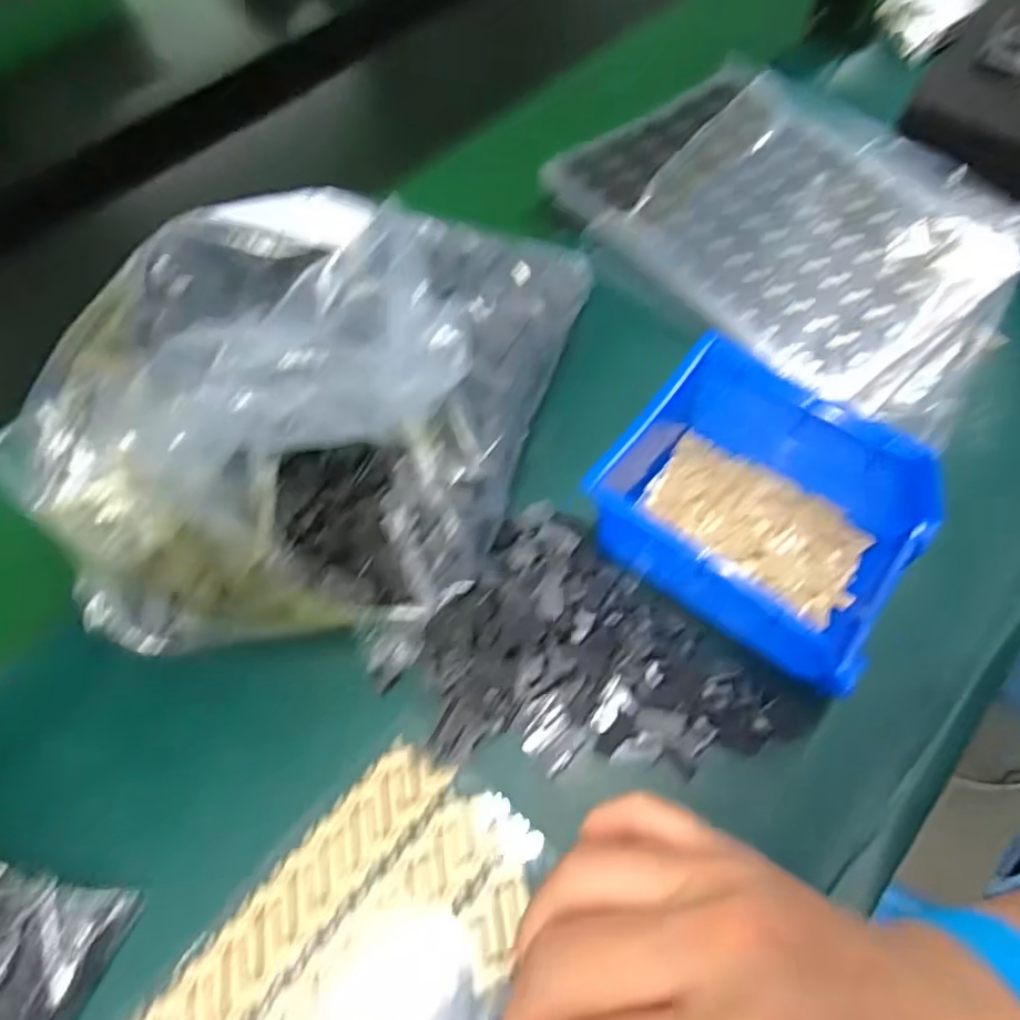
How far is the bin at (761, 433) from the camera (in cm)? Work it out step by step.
Endpoints: (622, 435), (897, 581)
Physical size ≈ 14.8 cm
Apparent size = sqrt((897 - 622)^2 + (581 - 435)^2) = 311 px
Focal length ≈ 660 px
Distance = focal length * physical size / apparent size = 660 * 14.8 / 311 = 31.4 cm
